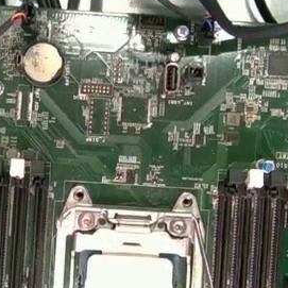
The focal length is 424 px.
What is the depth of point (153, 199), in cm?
21.8
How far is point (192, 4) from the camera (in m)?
0.231
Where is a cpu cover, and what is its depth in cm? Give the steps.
Pixel: (126, 231)
Edges: (53, 276), (212, 281)
Span in the image = √((212 - 53)² + (281 - 276)²) = 159 px
Actual span ≈ 8.1 cm
Depth = focal length × actual span / span in the image = 424 × 8.1 / 159 = 21.6 cm
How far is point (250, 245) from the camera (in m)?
0.214
